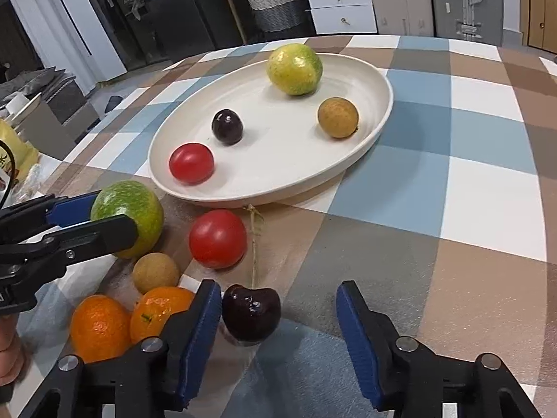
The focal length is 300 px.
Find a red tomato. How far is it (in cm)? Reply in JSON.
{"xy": [217, 236], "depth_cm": 14.4}
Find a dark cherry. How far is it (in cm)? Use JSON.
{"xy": [249, 312], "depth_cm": 11.8}
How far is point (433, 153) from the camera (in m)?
0.17
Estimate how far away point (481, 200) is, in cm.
13.9
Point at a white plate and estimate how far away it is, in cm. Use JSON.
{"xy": [284, 156], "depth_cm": 20.4}
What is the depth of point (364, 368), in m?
0.08
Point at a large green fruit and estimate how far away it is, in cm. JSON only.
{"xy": [132, 199], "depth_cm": 15.9}
